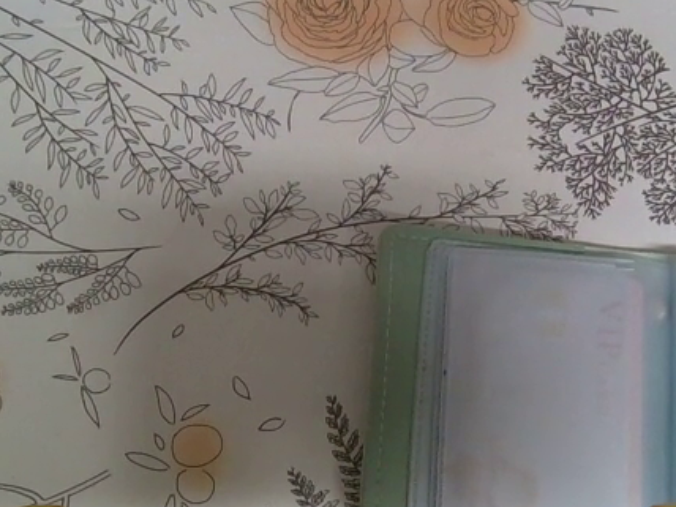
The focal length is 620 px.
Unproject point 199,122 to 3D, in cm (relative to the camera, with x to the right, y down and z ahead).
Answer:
(-3.8, -3.6, 17.4)

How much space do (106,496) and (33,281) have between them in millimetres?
58

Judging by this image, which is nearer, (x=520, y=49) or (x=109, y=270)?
(x=109, y=270)

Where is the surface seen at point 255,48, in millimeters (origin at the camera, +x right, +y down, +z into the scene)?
(-23, -58, 180)

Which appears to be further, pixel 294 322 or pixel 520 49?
pixel 520 49

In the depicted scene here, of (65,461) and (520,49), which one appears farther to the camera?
(520,49)

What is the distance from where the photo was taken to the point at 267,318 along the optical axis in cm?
16.4

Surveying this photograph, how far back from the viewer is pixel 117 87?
0.573ft

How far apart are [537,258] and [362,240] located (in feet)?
0.155

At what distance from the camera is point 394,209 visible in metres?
0.172

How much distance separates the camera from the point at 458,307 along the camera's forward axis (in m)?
0.157

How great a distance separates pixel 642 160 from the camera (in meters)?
0.180

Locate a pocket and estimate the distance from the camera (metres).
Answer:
[537,430], 0.153 metres

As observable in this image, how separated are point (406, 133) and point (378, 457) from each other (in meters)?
0.090

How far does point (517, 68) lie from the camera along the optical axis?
7.22 inches

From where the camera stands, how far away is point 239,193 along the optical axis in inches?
6.71

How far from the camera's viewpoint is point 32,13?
17.8cm

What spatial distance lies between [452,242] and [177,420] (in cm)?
8.6
